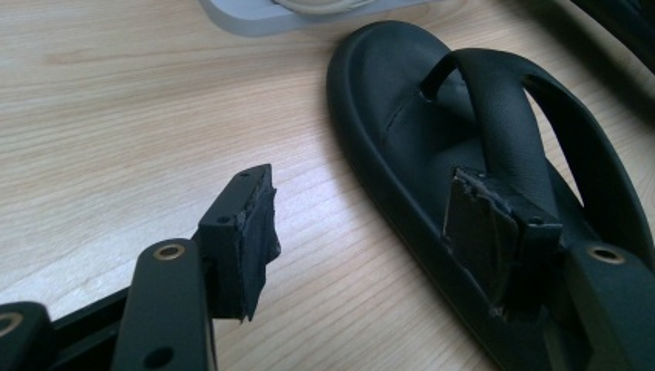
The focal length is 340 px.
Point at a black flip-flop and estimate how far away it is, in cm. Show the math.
Position in the image: (439, 124)
Opposite edges: (406, 245), (586, 111)
Apparent span = √((586 - 406)² + (245 - 111)²) = 224 px
Actual span ≈ 11.7 cm
Distance from the camera = focal length × actual span / apparent span = 340 × 11.7 / 224 = 17.8 cm
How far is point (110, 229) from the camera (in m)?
0.13
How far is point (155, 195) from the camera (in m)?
0.14
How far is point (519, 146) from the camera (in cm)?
14.7
